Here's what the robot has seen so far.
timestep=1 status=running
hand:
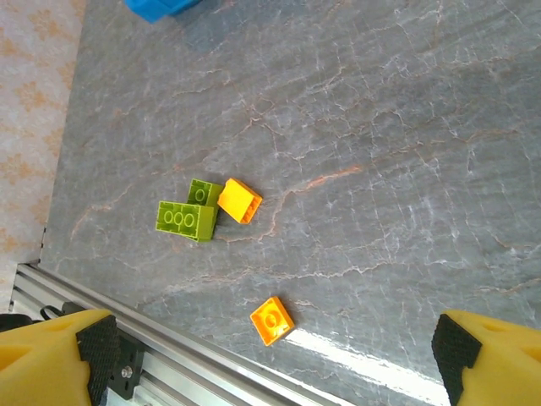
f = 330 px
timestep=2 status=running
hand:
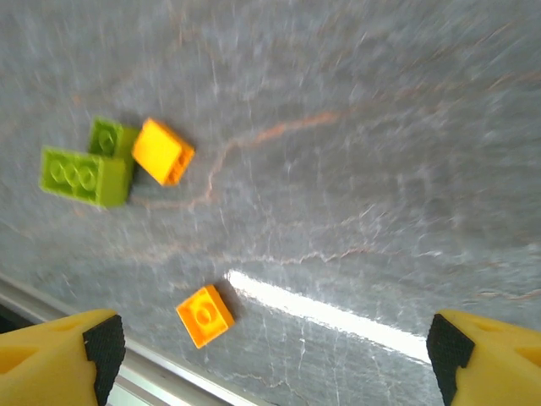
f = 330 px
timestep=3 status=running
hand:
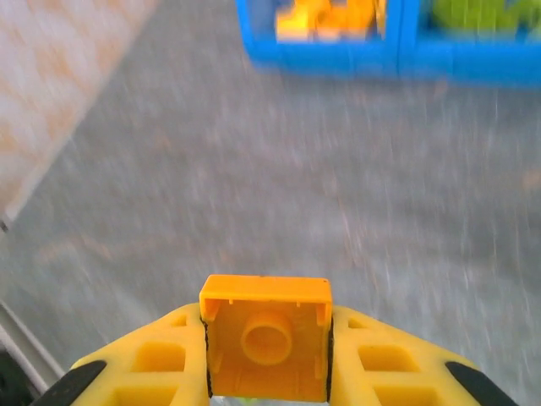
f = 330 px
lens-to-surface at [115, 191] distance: 41 centimeters
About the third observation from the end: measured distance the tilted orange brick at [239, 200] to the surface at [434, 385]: 22 centimeters
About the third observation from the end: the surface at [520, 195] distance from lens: 22 centimeters
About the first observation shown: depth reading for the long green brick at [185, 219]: 33 centimeters
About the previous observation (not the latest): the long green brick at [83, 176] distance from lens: 23 centimeters
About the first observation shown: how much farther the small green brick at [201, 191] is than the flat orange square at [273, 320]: 6 centimeters
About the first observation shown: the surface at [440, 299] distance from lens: 24 centimeters
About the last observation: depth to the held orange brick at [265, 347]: 8 centimeters
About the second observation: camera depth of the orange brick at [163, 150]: 23 centimeters
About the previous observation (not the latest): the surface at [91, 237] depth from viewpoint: 29 centimeters
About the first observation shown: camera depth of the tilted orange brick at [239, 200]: 33 centimeters
